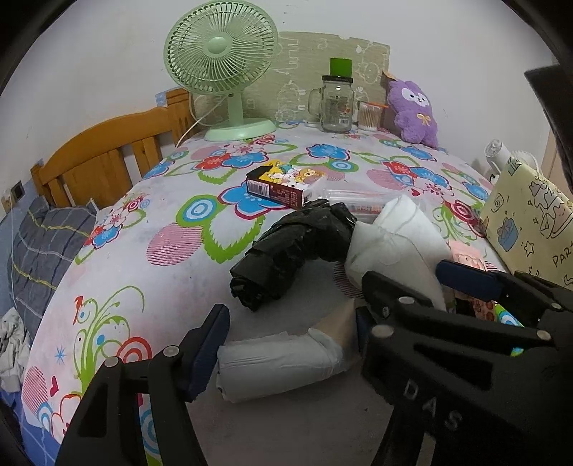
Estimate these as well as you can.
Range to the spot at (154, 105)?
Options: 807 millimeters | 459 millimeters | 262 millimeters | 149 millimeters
459 millimeters
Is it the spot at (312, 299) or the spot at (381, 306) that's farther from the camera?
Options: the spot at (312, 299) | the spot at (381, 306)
the spot at (312, 299)
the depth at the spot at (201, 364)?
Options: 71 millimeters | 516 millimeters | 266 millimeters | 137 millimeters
71 millimeters
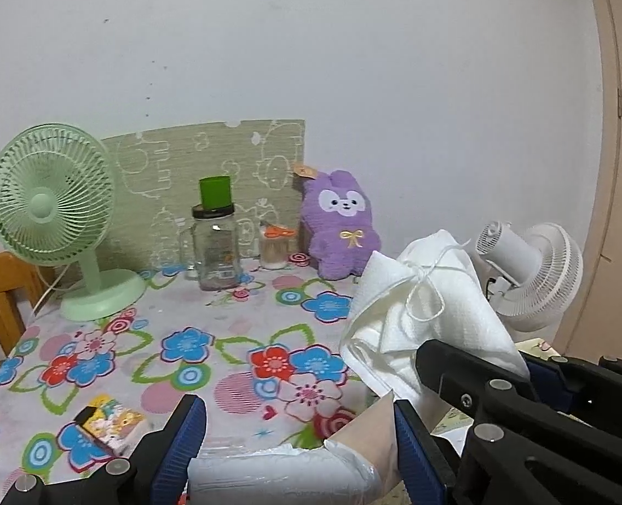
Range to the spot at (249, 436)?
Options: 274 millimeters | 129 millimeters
274 millimeters
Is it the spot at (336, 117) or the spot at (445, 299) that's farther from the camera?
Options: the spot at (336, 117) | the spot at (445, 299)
the spot at (336, 117)
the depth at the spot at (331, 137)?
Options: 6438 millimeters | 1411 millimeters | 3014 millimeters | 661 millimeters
661 millimeters
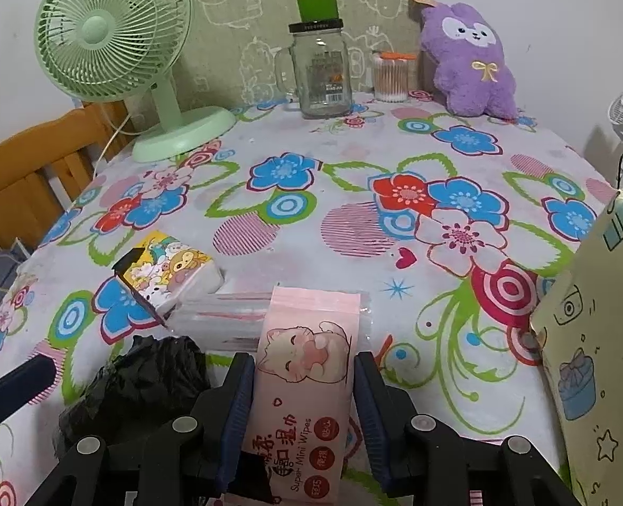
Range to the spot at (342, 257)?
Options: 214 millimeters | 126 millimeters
214 millimeters
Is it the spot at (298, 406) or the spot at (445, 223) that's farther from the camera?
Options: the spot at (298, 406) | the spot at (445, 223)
the spot at (445, 223)
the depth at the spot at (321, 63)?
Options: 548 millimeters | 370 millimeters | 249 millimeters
370 millimeters
